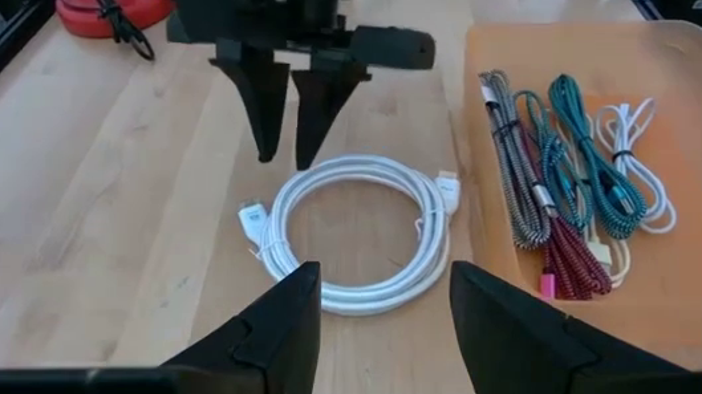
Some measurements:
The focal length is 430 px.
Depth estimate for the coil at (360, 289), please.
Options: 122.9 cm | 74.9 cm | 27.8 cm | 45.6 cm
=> 27.8 cm
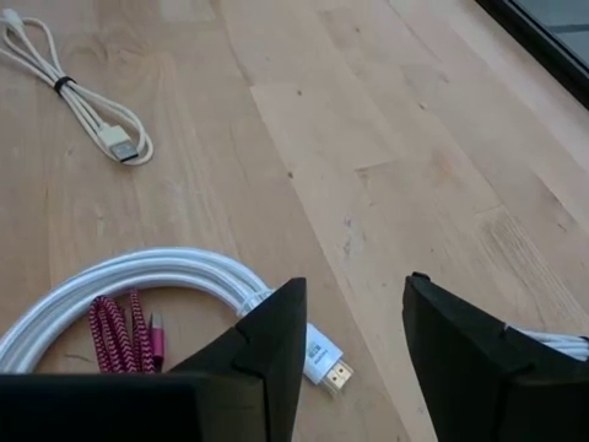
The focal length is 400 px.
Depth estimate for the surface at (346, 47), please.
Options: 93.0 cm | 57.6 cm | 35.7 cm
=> 35.7 cm
